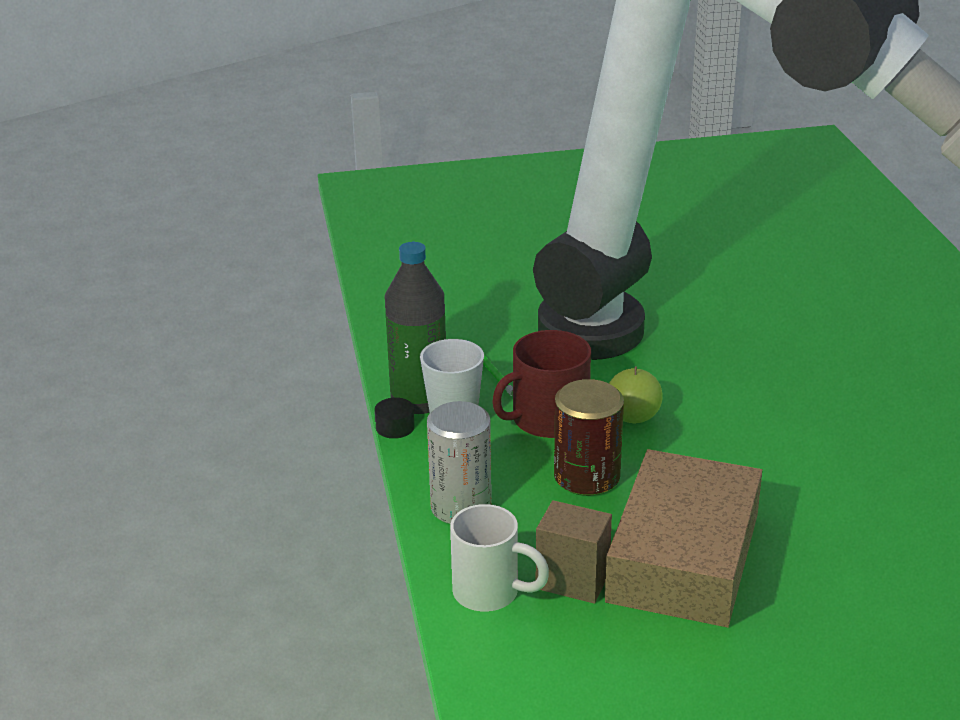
How much greater is the camera distance to the surface at (420,267) than to the box at (574,550)?
(1) 0.2 m
(2) 0.4 m
=> 1
closer to camera: the cap at (394,417) or the surface at (649,522)?
(1) the surface at (649,522)
(2) the cap at (394,417)
=> 1
Under 3 m from the camera, the can at (458,458)?
(1) No
(2) Yes
=> 2
the surface at (569,423) vs the surface at (710,289), which is further away
(1) the surface at (710,289)
(2) the surface at (569,423)
=> 1
